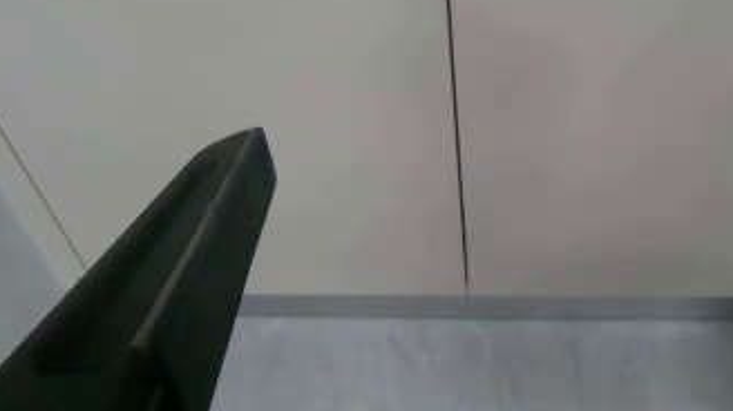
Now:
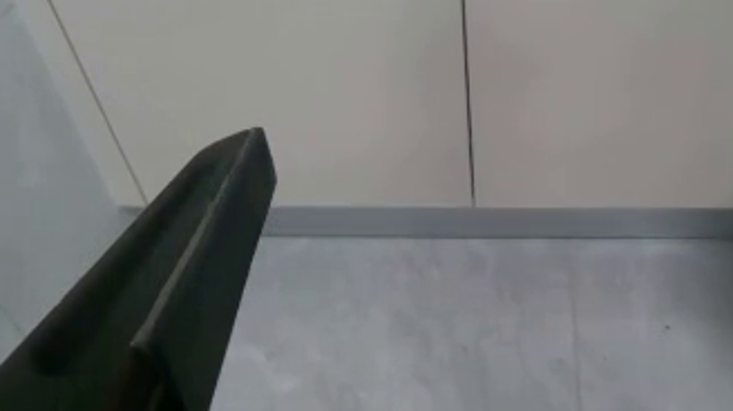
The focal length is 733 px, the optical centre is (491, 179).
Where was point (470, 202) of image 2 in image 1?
[464, 290]
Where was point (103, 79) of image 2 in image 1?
[40, 164]
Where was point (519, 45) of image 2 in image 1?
[520, 129]
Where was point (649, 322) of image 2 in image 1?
out of view
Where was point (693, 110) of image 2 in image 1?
[719, 196]
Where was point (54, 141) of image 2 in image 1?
out of view
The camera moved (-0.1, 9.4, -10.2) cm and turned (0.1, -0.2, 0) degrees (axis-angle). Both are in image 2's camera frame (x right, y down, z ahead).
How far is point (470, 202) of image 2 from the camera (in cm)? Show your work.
Same point in image 1: (464, 290)
Lens distortion: small
Without the rotation = (464, 290) rotated by (-0.1, 0.2, 0) degrees = (467, 291)
Disparity in y = 291 − 202 = 89 px
Pixels from centre = 291 − 179 = 112 px
Depth = (focal length × move down − pixels from centre × move ahead) / disparity = (733 × 9.4 − 112 × (-10.2)) / 89 = (6890.2 − (-1142.4)) / 89 = 8032.6 / 89 = 90.3 cm
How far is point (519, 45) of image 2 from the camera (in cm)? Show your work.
Same point in image 1: (520, 129)
Lens distortion: small
Without the rotation = (520, 129) rotated by (-0.1, 0.2, 0) degrees = (523, 130)
Disparity in y = 130 − 45 = 85 px
Pixels from centre = 130 − 179 = -49 px
Depth = (focal length × move down − pixels from centre × move ahead) / disparity = (733 × 9.4 − (-49) × (-10.2)) / 85 = (6890.2 − 499.8) / 85 = 6390.4 / 85 = 75.2 cm
